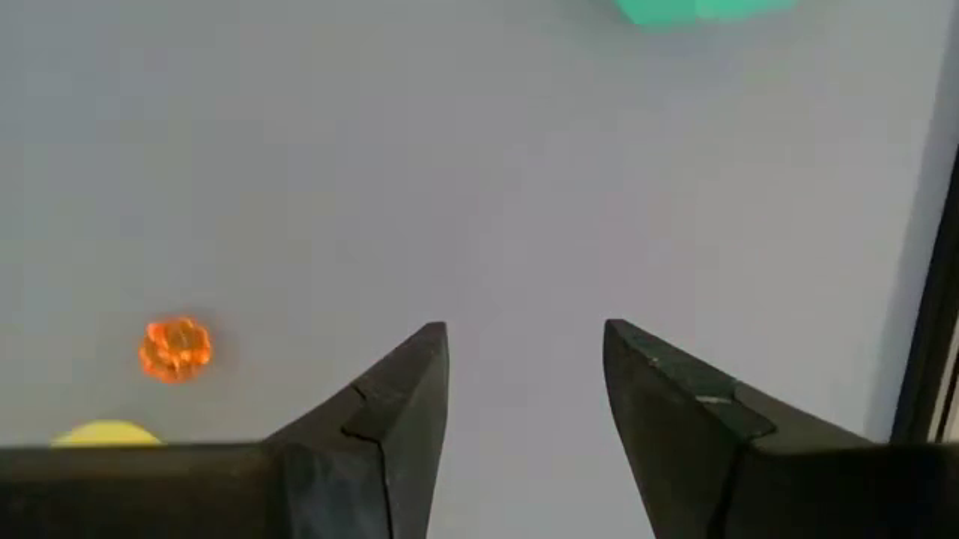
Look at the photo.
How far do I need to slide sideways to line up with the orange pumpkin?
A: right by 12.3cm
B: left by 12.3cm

B

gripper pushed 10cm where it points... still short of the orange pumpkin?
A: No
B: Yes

A

